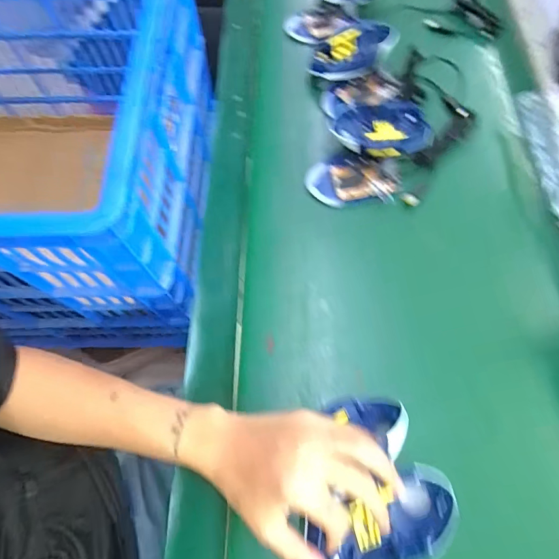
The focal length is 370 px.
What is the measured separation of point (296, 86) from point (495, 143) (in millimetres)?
274

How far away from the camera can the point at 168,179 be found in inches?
17.62

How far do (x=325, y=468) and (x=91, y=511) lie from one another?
23.5 cm

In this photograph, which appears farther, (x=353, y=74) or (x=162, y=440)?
(x=353, y=74)

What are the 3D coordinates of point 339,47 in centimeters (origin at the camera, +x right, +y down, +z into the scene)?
(8.3, -32.0, 51.4)

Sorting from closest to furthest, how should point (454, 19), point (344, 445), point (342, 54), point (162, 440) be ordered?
1. point (344, 445)
2. point (162, 440)
3. point (342, 54)
4. point (454, 19)

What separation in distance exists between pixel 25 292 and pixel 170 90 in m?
0.299

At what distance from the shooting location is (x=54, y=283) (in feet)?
1.358

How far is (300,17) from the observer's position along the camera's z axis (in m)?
0.567

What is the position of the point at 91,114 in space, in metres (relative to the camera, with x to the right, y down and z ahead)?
(-0.366, -0.320, 0.725)

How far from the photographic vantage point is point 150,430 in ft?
1.009

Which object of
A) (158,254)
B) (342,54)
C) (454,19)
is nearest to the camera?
(158,254)

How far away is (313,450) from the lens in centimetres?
27.4

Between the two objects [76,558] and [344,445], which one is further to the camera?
[76,558]

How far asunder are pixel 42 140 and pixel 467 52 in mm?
816

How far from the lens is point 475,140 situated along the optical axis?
47.0 cm

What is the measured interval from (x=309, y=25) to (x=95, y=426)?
59.9 centimetres

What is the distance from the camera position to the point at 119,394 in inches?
12.75

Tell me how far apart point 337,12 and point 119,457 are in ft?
2.168

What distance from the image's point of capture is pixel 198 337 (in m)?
0.383

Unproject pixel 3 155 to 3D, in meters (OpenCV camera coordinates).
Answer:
(-0.604, -0.270, 0.818)

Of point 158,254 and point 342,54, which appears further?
point 342,54

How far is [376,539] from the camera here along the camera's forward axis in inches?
12.07
